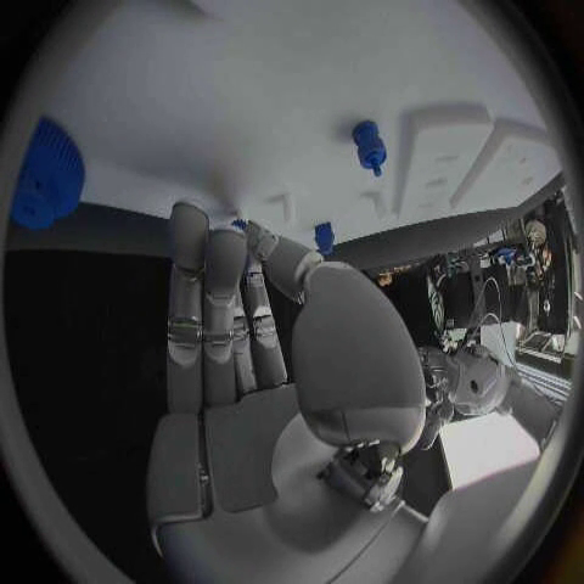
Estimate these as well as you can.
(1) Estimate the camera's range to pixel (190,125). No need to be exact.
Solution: 2 inches
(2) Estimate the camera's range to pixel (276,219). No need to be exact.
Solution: 6 inches
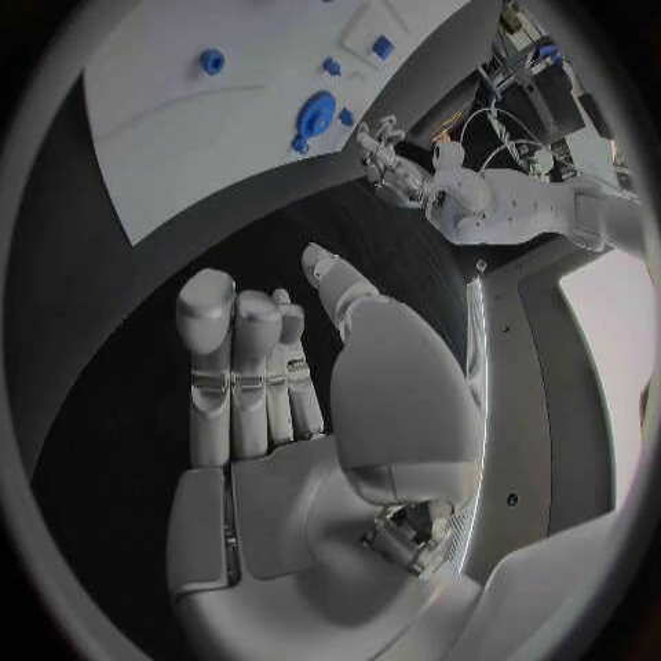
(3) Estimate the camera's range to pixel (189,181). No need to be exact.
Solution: 5 inches
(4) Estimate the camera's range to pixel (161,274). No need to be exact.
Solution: 8 inches
